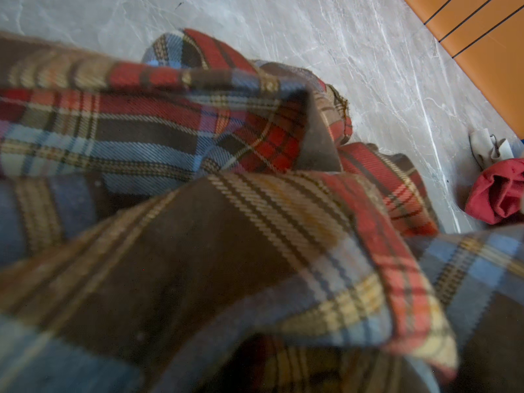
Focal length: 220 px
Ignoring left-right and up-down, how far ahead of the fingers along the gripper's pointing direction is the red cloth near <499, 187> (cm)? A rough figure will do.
15

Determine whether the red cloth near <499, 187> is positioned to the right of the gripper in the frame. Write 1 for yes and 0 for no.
1

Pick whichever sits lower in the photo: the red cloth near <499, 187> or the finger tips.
the finger tips

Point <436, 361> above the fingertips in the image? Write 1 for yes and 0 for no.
0

